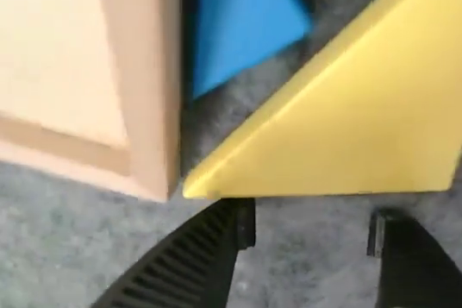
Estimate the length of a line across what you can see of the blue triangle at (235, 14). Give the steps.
True span ≈ 2.7 cm
Edges: (196, 13), (308, 17)
Span in pixels = sqrt((308 - 196)^2 + (17 - 13)^2) = 112 px
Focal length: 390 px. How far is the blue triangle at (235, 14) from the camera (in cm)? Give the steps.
Depth = focal length * true span / span in pixels = 390 * 2.7 / 112 = 9.4 cm
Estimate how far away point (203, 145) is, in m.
0.125
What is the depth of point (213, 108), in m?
0.117
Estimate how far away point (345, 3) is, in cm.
9.3
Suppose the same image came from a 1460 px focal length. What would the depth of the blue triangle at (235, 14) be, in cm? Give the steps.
Depth = focal length * true span / span in pixels = 1460 * 2.7 / 112 = 35.2 cm
